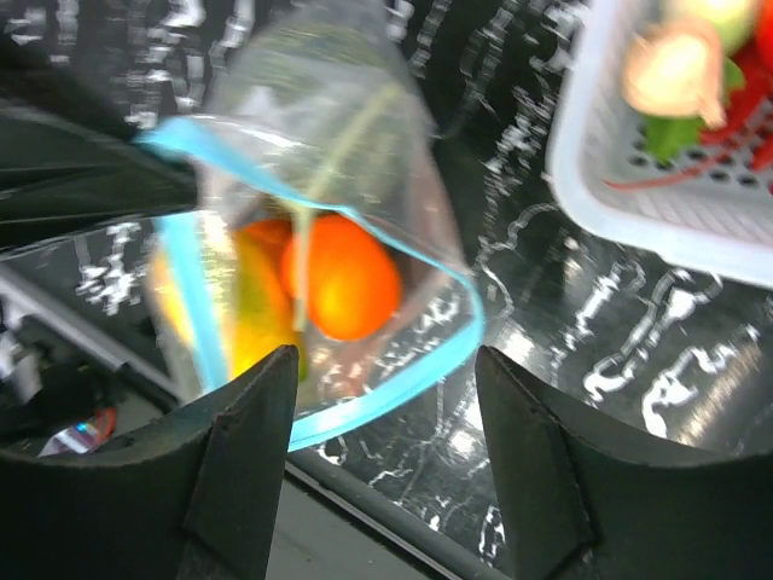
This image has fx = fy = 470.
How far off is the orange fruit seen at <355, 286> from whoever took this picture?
259 millimetres
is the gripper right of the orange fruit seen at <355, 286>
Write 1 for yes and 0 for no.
1
